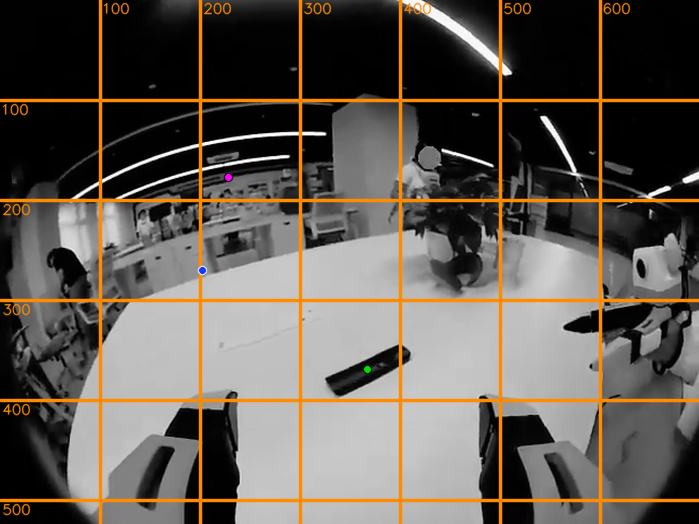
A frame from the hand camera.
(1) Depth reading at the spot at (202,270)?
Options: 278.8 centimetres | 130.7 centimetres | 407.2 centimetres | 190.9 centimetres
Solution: 190.9 centimetres
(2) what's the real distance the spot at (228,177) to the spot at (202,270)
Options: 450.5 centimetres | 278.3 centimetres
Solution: 278.3 centimetres
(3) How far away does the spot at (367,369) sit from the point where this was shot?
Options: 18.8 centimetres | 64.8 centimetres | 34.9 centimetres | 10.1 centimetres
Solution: 34.9 centimetres
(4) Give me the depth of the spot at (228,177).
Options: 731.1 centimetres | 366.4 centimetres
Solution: 366.4 centimetres
